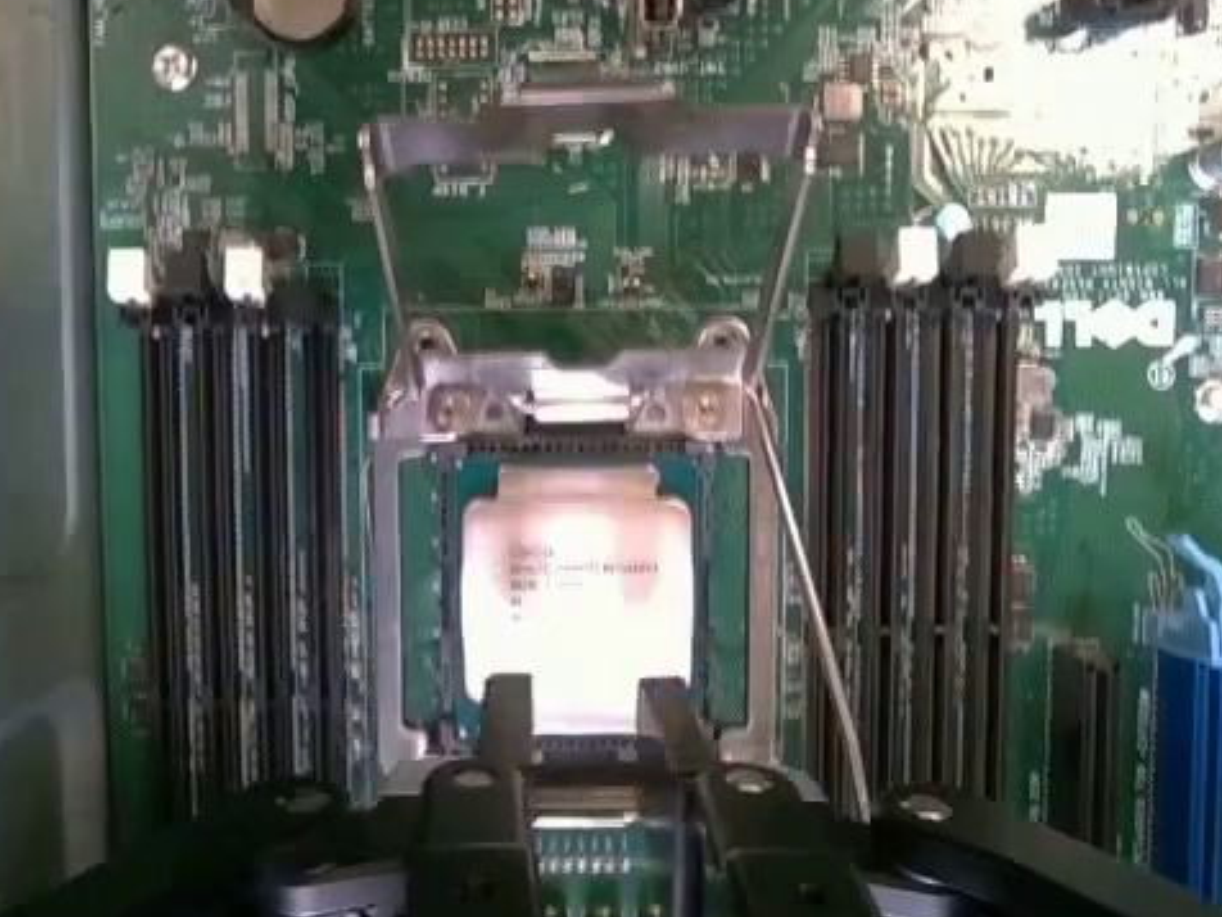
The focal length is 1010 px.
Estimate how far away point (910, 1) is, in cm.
18.4
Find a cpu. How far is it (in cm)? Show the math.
Position in the image: (578, 579)
Edges: (577, 468), (577, 730)
Span in pixels = 730 − 468 = 262 px
Real span ≈ 4.9 cm
Depth = focal length × real span / span in pixels = 1010 × 4.9 / 262 = 18.9 cm
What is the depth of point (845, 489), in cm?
18.7
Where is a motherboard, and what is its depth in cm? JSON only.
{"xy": [1118, 440], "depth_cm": 18.9}
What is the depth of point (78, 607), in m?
0.187
